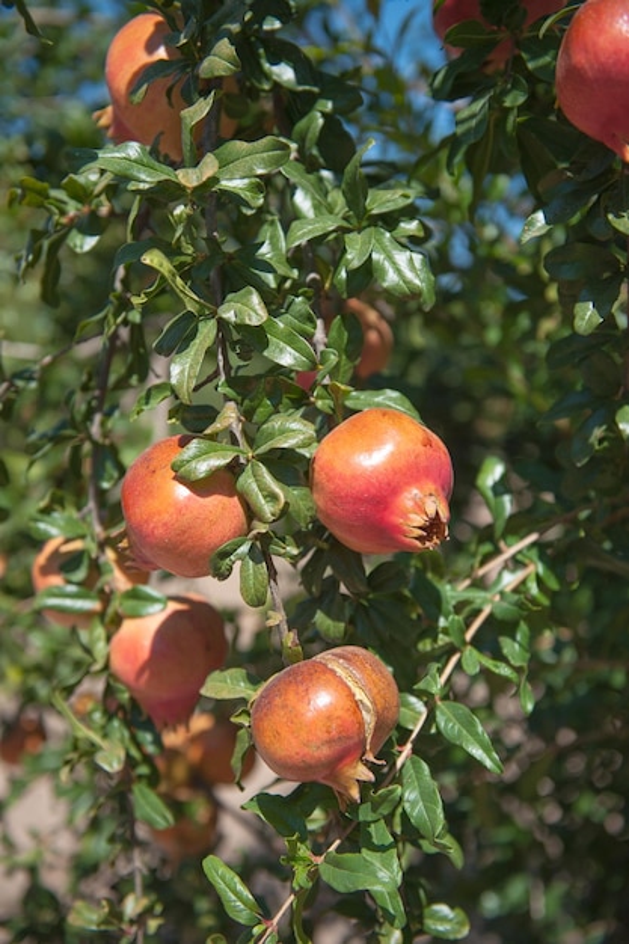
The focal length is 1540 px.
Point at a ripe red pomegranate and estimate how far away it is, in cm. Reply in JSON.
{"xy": [326, 718], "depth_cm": 78.6}
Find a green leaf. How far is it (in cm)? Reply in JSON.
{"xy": [133, 165], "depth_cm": 85.2}
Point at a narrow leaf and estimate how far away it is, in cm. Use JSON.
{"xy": [423, 798], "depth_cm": 86.3}
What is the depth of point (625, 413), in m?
0.937
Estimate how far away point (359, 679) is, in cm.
80.9
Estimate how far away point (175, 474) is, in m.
0.844
